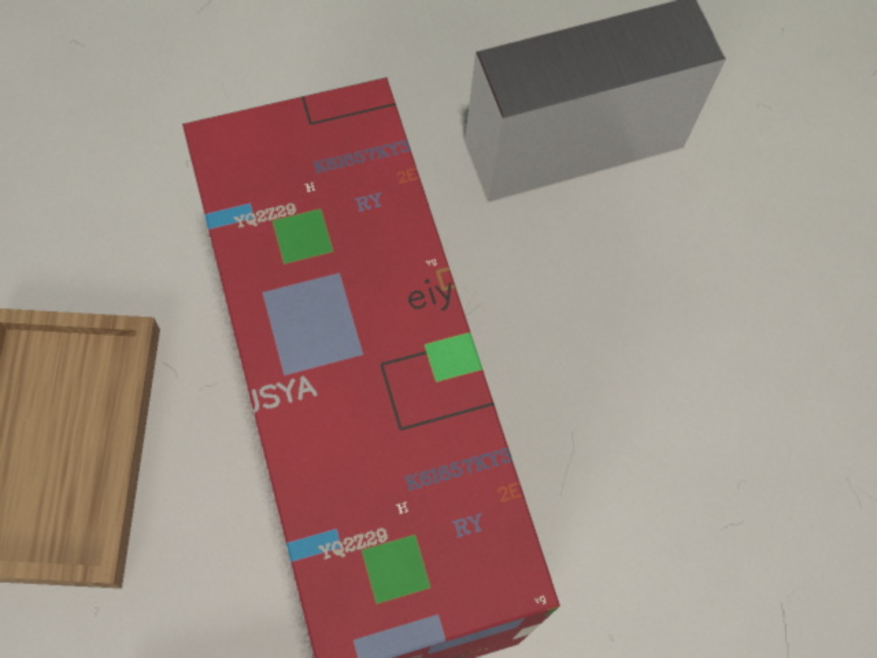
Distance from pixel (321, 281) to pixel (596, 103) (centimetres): 16.0 cm
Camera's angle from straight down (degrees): 21°
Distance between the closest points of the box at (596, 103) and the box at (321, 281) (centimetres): 4.8 cm
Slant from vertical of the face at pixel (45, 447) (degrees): 90°
